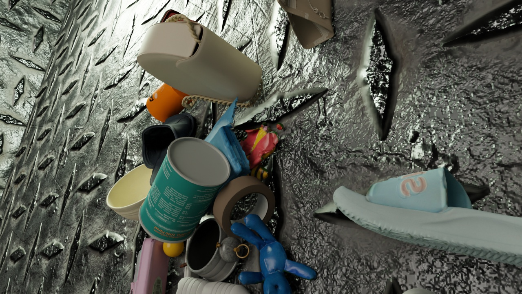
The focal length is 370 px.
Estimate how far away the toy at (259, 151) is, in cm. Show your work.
Endpoints: (266, 123), (251, 175)
Physical size ~ 9.3 cm
Size in pixels = sqrt((266 - 251)**2 + (175 - 123)**2) = 54 px
Depth = focal length * physical size / size in pixels = 370 * 9.3 / 54 = 63.7 cm
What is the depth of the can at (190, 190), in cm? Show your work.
Endpoints: (210, 144), (150, 236)
Physical size ~ 17.5 cm
Size in pixels = sqrt((210 - 150)**2 + (236 - 144)**2) = 110 px
Depth = focal length * physical size / size in pixels = 370 * 17.5 / 110 = 58.9 cm
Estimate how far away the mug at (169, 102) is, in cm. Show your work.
Endpoints: (155, 118), (182, 92)
Physical size ~ 9.3 cm
Size in pixels = sqrt((182 - 155)**2 + (118 - 92)**2) = 37 px
Depth = focal length * physical size / size in pixels = 370 * 9.3 / 37 = 93.0 cm
